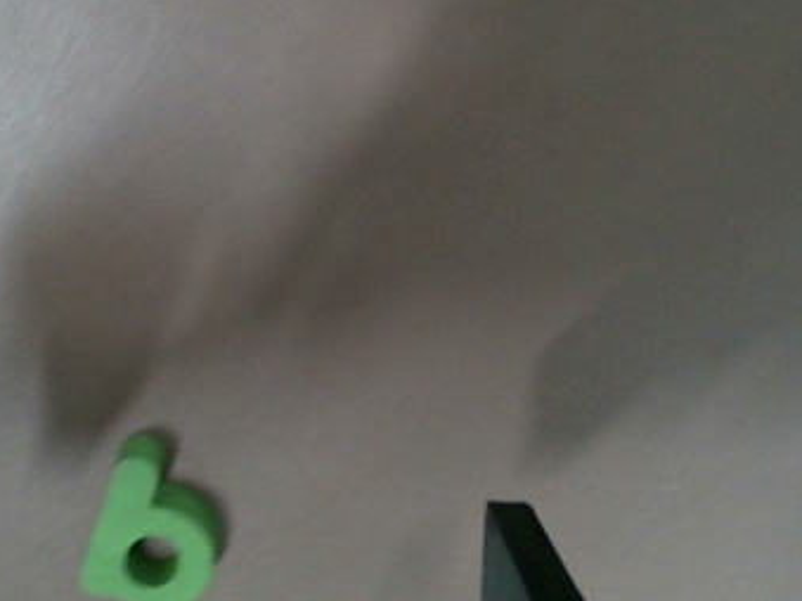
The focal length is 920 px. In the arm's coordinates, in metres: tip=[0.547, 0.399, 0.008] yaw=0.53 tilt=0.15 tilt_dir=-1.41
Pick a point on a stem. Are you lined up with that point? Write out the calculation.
Stem: at (150, 533)
Going straight down, the gripper lands at: (233, 476)
Gap right in the picture ≈ -0.015 m
Gap up in the picture ≈ -0.006 m
Picture right, in the arm's axes = (cos(yaw), sin(yaw)) = (cos(0.53), sin(0.53)) = (0.863, 0.506)
Picture up, in the arm's axes = (-sin(yaw), cos(yaw)) = (-0.506, 0.863)
Move = gap right × picture right + gap up × picture up = -0.015 × (0.863, 0.506) + (-0.006) × (-0.506, 0.863) = (-0.010, -0.013) m
New position = tip + move = (0.547, 0.399) + (-0.010, -0.013) = (0.537, 0.386) m
Length of the move = √((-0.010)² + (-0.013)²) = 0.016 m
Lined up (within 0.02 m)? 0.016 < 0.02, so yes
